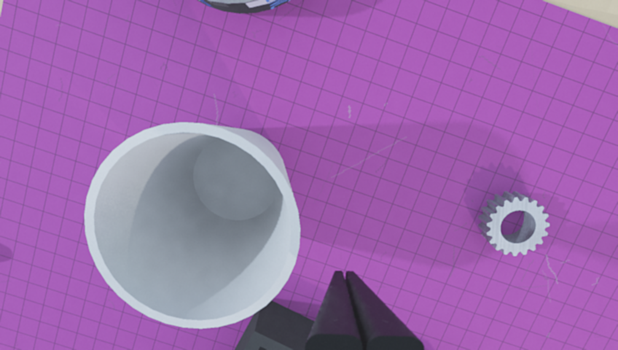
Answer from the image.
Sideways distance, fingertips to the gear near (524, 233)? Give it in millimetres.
For the gear near (524, 233): 94 millimetres right.
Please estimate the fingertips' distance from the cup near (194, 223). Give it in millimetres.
Something like 86 millimetres.
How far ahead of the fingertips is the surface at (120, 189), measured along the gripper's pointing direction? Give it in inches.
That'd be 0.4 inches.
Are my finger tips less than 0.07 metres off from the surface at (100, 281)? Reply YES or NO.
NO.
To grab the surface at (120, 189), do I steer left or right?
Left, as far as I can tell.
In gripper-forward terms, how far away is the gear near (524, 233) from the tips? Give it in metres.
0.070 metres or so.
